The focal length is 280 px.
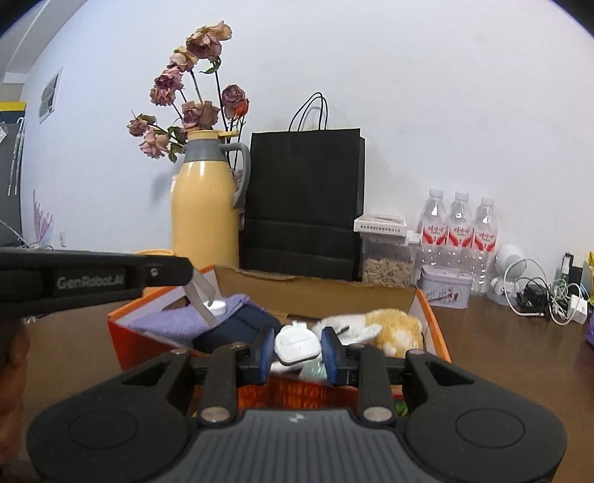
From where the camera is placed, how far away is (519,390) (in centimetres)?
23.0

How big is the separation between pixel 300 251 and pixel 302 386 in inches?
16.49

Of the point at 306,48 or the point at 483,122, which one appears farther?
the point at 306,48

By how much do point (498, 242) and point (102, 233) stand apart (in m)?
1.435

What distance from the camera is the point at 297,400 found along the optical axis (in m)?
0.189

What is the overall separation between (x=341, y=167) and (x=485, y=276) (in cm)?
41.0

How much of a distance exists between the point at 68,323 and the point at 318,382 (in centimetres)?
42.6

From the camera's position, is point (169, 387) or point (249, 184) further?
point (249, 184)

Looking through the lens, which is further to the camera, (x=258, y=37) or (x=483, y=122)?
(x=258, y=37)

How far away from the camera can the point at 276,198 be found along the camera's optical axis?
586 millimetres

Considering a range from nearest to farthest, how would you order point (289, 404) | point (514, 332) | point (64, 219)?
point (289, 404) < point (514, 332) < point (64, 219)

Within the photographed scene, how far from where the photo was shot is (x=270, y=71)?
0.610 metres

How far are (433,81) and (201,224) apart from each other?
621mm

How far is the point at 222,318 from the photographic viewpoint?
290mm

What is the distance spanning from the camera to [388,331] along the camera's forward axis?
258 mm

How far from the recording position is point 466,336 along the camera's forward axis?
1.224 feet

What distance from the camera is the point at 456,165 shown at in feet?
1.731

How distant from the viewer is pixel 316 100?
0.594m

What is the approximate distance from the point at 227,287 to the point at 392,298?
26.3 cm

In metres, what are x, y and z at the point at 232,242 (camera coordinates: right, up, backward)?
(-0.129, 0.051, -0.535)

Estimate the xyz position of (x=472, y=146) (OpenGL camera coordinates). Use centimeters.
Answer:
(40.5, 28.2, -50.0)

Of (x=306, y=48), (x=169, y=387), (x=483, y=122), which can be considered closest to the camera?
(x=169, y=387)

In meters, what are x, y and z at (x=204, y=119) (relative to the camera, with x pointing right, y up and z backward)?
(-0.197, 0.312, -0.497)
